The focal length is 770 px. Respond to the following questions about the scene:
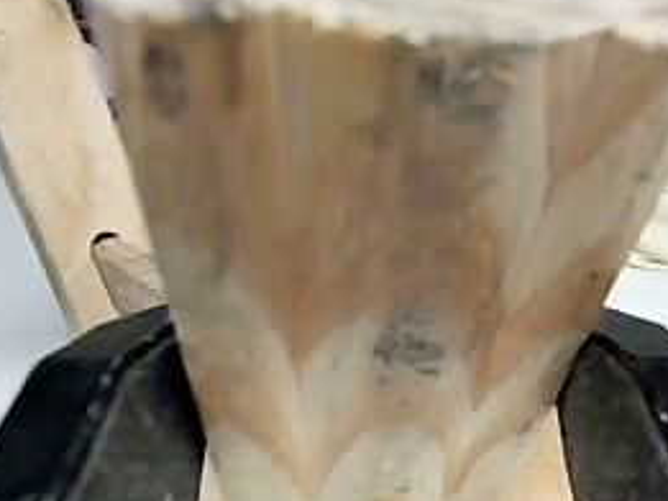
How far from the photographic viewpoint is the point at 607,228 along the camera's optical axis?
0.224 ft

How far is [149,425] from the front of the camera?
0.073 m

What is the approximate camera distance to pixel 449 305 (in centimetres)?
7.0

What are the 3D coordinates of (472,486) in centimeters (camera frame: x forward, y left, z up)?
(9.3, -1.7, -2.9)

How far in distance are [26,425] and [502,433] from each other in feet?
0.164

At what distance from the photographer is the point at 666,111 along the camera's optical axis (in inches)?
2.45

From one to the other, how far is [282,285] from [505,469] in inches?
1.73

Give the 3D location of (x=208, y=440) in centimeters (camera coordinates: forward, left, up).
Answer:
(8.4, 1.4, -2.1)

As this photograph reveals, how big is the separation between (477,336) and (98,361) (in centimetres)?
3.6

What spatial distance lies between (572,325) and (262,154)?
0.037 meters

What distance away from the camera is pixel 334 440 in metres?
0.082

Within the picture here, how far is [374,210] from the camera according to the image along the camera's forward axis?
0.206 feet

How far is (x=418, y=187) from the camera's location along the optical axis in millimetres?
62

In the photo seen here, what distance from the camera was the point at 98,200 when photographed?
269mm

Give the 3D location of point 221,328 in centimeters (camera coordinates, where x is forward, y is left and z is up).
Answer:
(7.1, 1.0, -0.7)

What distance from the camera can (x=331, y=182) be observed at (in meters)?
0.061
